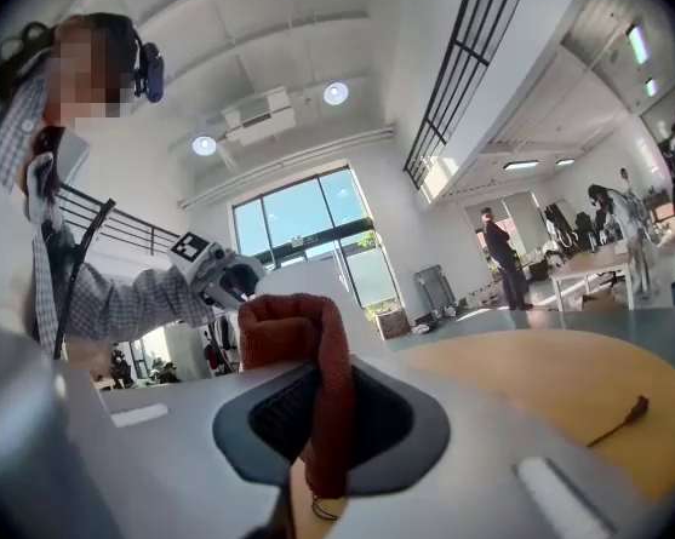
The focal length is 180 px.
- farther from camera: the point at column 229, row 347 than the cloth located at column 335, row 380?
- Yes
- Estimate depth: the point at column 429, row 271. Answer in cm.
- 352 cm
- The cloth located at column 335, row 380 to the point at column 268, row 218, how far in cm?
- 475 cm
- Is the distance from the camera to the point at column 444, row 141 smaller than the distance from the camera to the point at column 390, row 297?
- Yes
- Tell me how far into the scene the point at column 268, row 218 sits, measured from the camera. Answer in cm.
- 431 cm
- Estimate depth: the point at column 429, row 230. Answer in cm.
- 368 cm
- Distance of the point at column 266, row 107 from the lens in cm?
- 275 cm
- What is the Euclidean distance between the point at column 429, row 271 and the point at column 429, row 230 in cm?
- 91 cm
